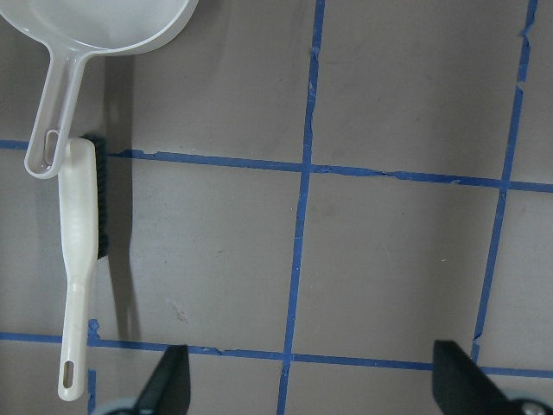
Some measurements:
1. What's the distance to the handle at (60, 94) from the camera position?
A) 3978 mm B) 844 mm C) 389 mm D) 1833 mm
C) 389 mm
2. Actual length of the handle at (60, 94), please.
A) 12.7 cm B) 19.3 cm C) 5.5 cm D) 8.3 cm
A) 12.7 cm
